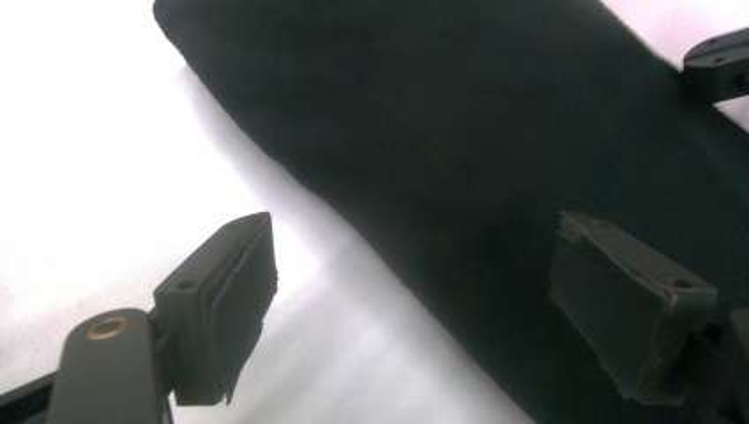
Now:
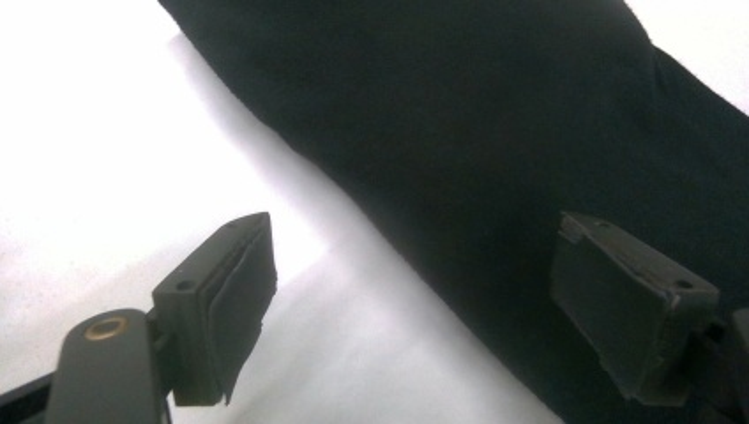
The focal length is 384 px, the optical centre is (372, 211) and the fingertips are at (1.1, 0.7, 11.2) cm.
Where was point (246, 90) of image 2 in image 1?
[252, 125]
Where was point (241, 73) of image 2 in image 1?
[248, 109]
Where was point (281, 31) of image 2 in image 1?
[287, 66]
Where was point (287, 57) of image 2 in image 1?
[291, 90]
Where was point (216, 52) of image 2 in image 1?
[223, 87]
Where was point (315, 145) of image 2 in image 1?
[313, 171]
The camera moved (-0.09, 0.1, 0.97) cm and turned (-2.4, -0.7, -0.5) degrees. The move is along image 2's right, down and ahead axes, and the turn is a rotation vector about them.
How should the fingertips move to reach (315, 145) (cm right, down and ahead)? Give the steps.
In image 1: (313, 171)
Lens distortion: small
With the camera's turn undone = (313, 171) rotated by (2.4, 0.7, 0.5) degrees = (318, 154)
Parallax in y = 154 - 145 = 9 px, too small to triangulate
Estimated depth ≈ 12.5 cm
Right of the camera = (x - centre x) · depth / focal length = (315 - 372) · 12.5 / 384 = -1.9 cm
Down from the camera = (y - centre y) · depth / focal length = (145 - 211) · 12.5 / 384 = -2.1 cm
Offset = (right, down, depth) - fingertips = (-1.9, -2.1, 12.5) - (1.1, 0.7, 11.2) = (-3.0, -2.8, 1.3) cm
Between the fingers? no
